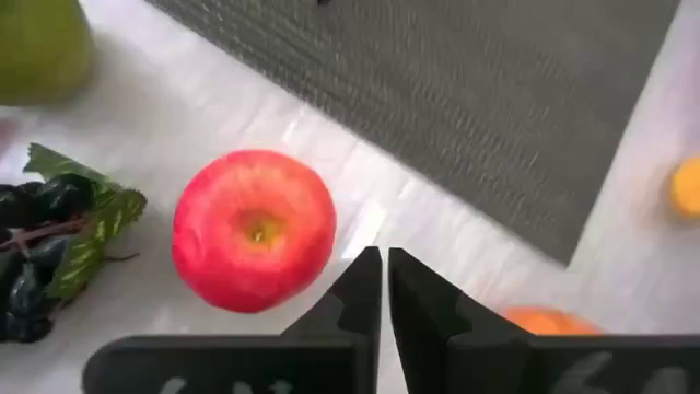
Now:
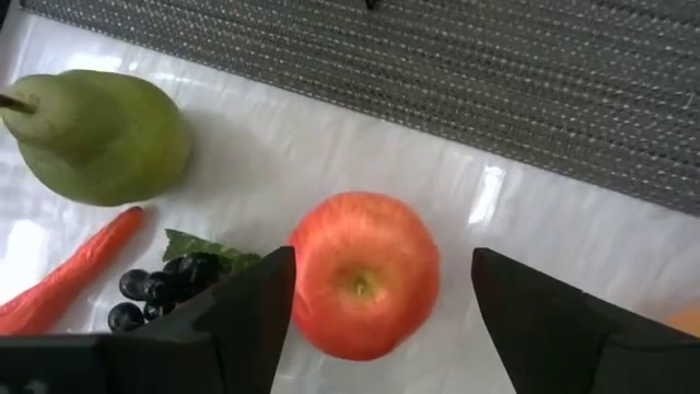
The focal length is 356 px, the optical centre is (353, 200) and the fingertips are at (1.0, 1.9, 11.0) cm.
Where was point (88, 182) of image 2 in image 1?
out of view
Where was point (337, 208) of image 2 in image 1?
[253, 158]
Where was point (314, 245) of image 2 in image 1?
[223, 184]
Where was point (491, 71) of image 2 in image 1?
[407, 89]
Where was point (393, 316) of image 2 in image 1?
[286, 266]
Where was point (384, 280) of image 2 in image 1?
[284, 231]
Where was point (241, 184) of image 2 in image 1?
[142, 124]
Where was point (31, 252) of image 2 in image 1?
out of view
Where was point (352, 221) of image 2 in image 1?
[266, 172]
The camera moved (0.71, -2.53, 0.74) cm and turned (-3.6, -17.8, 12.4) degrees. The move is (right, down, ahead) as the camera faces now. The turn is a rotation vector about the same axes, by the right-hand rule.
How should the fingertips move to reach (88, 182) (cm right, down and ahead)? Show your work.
In image 1: out of view, so can't triangulate
Depth by eye ≈ 17.1 cm
Right of the camera ≈ -12.9 cm
Down from the camera ≈ -0.9 cm
From the fingertips = (right, down, depth) - fingertips = (-12.9, -0.9, 17.1) - (1.0, 1.9, 11.0) = (-13.9, -2.8, 6.1) cm
Between the fingers? no
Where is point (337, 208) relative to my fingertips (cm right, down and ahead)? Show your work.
In image 1: (253, 158)
Lens distortion: small
Corrected for the turn = (253, 158) rotated by (3.6, 17.8, -12.4) degrees = (356, 147)
Shift in y = 147 - 208 = -61 px
Pixels from centre = 147 - 200 = -53 px
Depth = (focal length * move down - pixels from centre * move ahead) / shift = (356 * (-2.53) - (-53) * 0.74) / (-61) = (-900.68 - (-39.22)) / (-61) = -861.46 / (-61) = 14.1 cm
Right of the camera = (x - centre x) * depth / focal length = (337 - 353) * 14.1 / 356 = -0.6 cm
Down from the camera = (y - centre y) * depth / focal length = (208 - 200) * 14.1 / 356 = 0.3 cm
From the fingertips = (right, down, depth) - fingertips = (-0.6, 0.3, 14.1) - (1.0, 1.9, 11.0) = (-1.6, -1.6, 3.1) cm
Between the fingers? no
